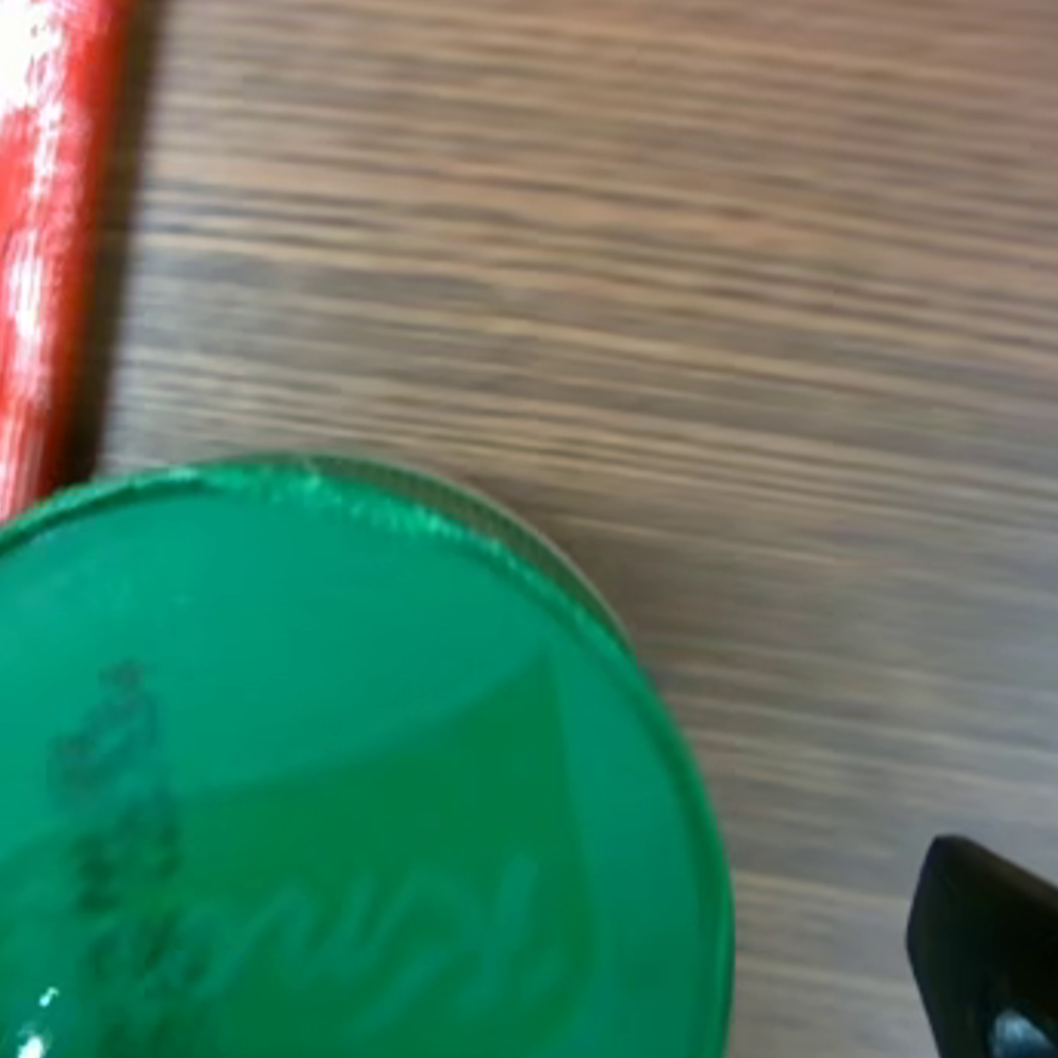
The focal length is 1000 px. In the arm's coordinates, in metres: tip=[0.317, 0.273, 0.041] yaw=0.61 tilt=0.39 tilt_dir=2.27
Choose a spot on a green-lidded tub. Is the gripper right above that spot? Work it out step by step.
Green-lidded tub: at (244, 810)
Where the gripper would land: (427, 884)
Gap right in the image ≈ -0.011 m
Gap up in the image ≈ 0.016 m
Image right, in the arm's axes = (cos(yaw), sin(yaw)) = (cos(0.61), sin(0.61)) = (0.820, 0.573)
Image up, in the arm's axes = (-sin(yaw), cos(yaw)) = (-0.573, 0.820)
Move = gap right × image right + gap up × image up = -0.011 × (0.820, 0.573) + 0.016 × (-0.573, 0.820) = (-0.018, 0.007) m
Target = tip + move = (0.317, 0.273) + (-0.018, 0.007) = (0.299, 0.280) m
Distance to move = √((-0.018)² + 0.007²) = 0.019 m
Lined up (within 0.02 m)? 0.019 < 0.02, so yes
